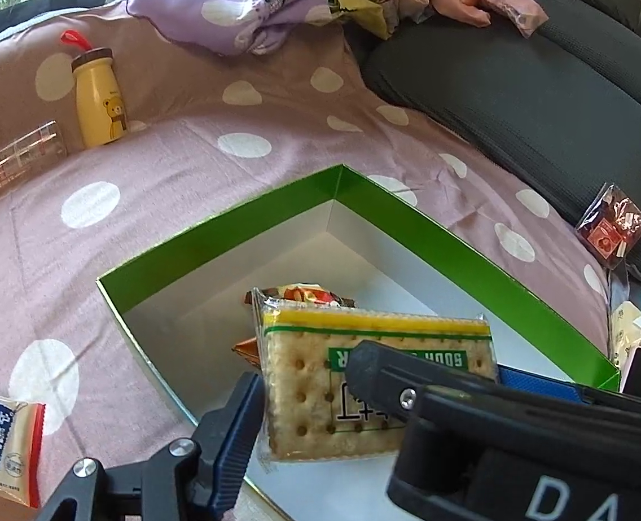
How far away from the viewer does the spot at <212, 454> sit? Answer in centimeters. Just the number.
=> 7
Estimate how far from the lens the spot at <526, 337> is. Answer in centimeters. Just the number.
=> 22
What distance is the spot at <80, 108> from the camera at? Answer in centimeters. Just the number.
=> 35
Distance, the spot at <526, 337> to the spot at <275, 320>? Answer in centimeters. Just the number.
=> 20
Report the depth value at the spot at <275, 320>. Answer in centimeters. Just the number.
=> 12
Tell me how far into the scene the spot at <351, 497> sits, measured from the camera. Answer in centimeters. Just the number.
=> 16
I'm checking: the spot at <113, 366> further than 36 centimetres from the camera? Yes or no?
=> No.
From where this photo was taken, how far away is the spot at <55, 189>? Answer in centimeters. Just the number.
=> 30
